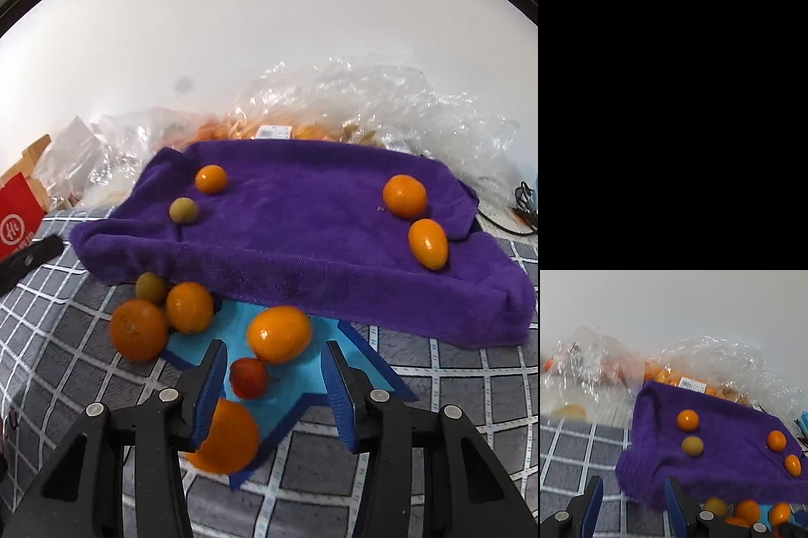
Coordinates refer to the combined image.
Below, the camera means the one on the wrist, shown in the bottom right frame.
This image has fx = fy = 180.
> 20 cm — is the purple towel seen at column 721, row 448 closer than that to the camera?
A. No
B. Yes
A
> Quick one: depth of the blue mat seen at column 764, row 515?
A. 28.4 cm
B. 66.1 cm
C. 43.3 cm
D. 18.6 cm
D
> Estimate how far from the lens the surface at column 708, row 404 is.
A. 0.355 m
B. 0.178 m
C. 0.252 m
A
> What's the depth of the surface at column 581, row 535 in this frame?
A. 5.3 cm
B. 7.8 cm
A
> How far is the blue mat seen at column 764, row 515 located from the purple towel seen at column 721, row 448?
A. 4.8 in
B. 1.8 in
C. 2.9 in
A
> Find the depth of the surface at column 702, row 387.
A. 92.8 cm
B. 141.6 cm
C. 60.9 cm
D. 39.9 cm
D
